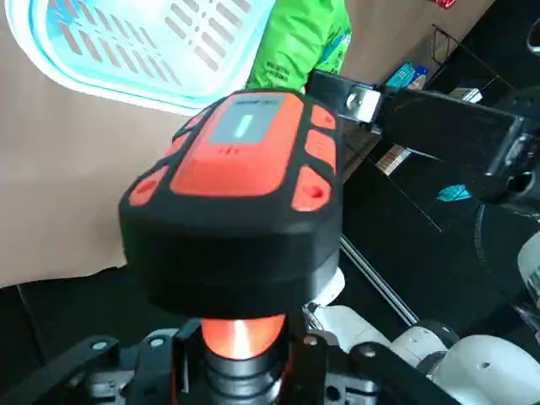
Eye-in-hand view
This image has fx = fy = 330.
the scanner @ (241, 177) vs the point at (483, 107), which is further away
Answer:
point at (483, 107)
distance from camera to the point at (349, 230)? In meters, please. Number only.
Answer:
1.466
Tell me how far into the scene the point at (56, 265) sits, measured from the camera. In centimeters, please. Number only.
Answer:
71.4
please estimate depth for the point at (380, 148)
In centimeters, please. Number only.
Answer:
125.9
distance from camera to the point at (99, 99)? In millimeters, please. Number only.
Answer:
497
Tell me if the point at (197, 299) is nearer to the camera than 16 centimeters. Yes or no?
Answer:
yes
